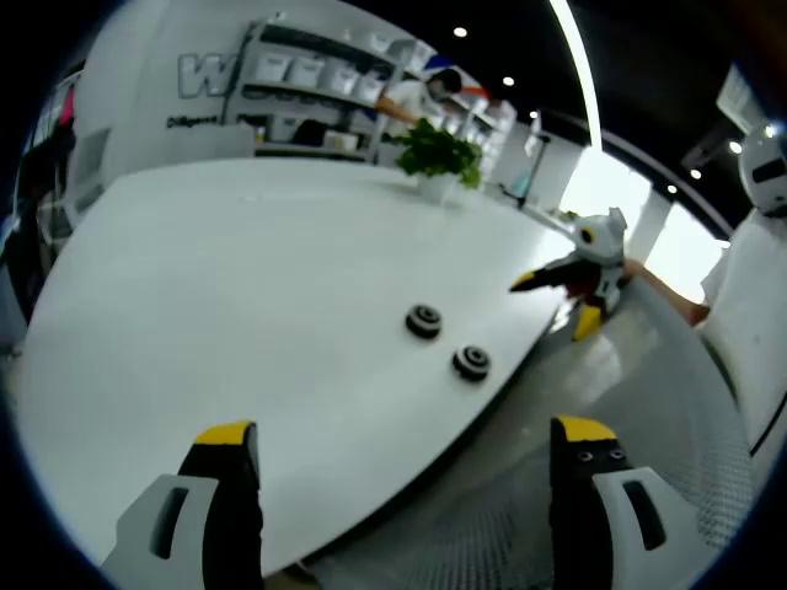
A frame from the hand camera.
Prompt: Would the small metal wheel at column 424, row 322 go between two walls 1.8 centimeters apart? (Y/N)
Response: N

Prompt: Estimate the distance between the camera and the small metal wheel at column 424, row 322. [cm] A rough figure will do.
Response: 28 centimeters

